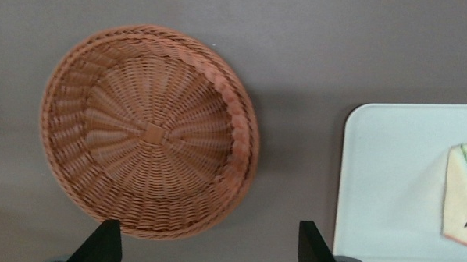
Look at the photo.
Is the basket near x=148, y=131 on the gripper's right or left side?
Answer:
Compared with the jaws, the basket near x=148, y=131 is off to the left.
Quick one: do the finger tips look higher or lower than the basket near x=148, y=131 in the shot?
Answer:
In the shot, the finger tips appear lower than the basket near x=148, y=131.
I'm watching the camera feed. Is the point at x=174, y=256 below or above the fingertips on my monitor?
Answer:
The point at x=174, y=256 appears below the fingertips in the frame.
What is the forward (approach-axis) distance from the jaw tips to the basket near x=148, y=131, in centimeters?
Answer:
In the pointing direction, the distance still to close between the jaws and the basket near x=148, y=131 is 27.6 cm.
